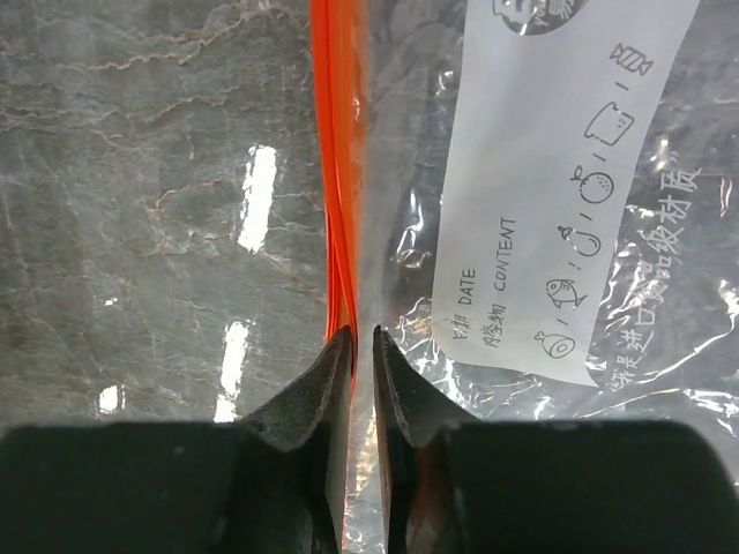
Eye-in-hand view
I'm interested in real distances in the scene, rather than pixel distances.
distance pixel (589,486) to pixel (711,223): 13 centimeters
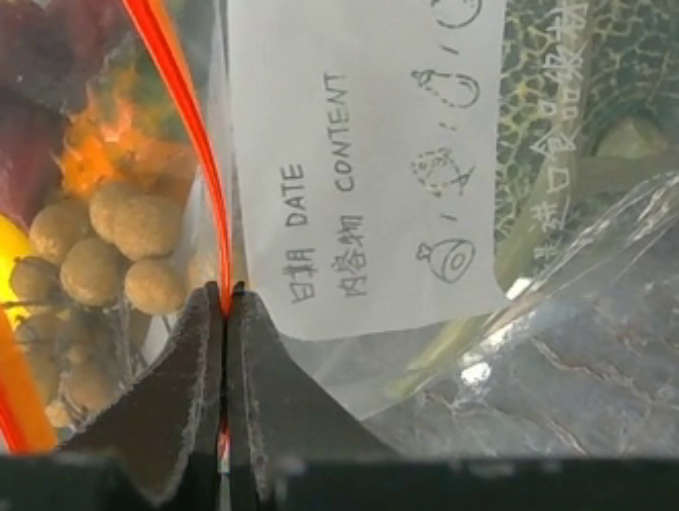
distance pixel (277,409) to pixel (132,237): 21 centimeters
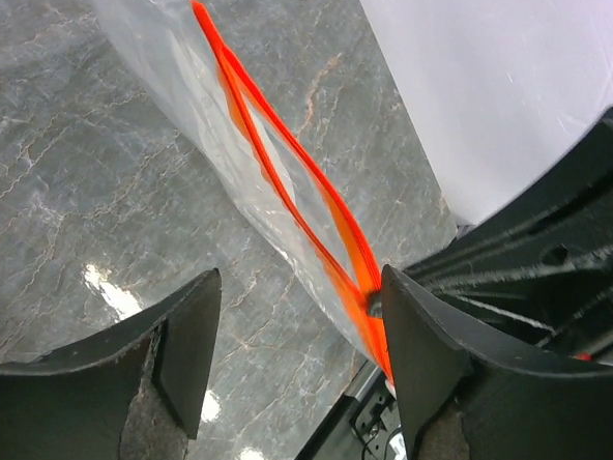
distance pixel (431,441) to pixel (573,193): 11 centimeters
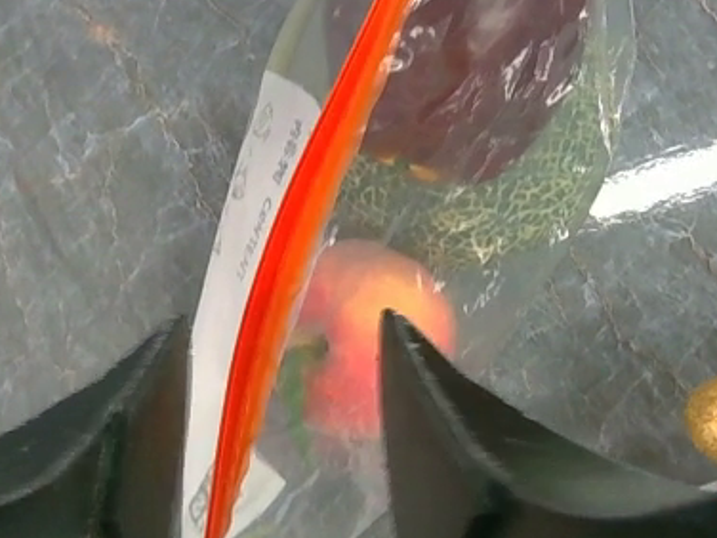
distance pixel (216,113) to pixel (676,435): 27 centimeters
